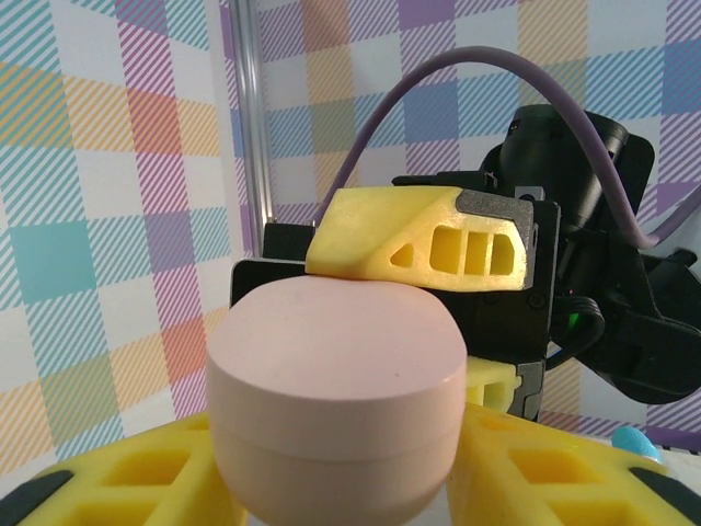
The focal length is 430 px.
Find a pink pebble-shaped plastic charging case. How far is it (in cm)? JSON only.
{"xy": [336, 375], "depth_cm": 5.8}
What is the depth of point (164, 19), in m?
0.648
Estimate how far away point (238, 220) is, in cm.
81.3
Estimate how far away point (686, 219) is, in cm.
22.9
